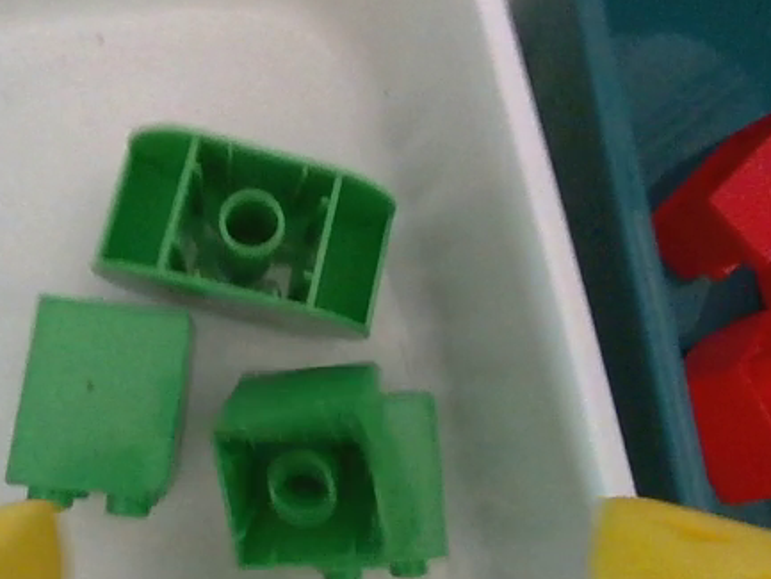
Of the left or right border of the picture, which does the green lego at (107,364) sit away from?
right
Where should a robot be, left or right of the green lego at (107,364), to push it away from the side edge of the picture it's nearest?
left
